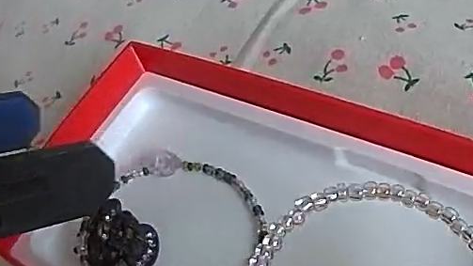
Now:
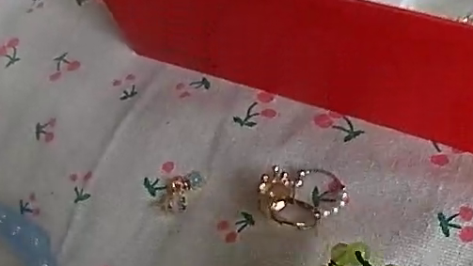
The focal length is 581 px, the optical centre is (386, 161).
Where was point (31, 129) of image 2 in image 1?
out of view
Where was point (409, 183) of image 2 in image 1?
out of view
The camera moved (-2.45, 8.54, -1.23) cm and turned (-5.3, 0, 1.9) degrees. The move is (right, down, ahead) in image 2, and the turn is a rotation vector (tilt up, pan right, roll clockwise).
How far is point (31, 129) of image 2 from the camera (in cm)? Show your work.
Same point in image 1: out of view, so can't triangulate
Depth ≈ 19.3 cm
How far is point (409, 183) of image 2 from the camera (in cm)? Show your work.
Same point in image 1: out of view, so can't triangulate
Depth ≈ 17.0 cm
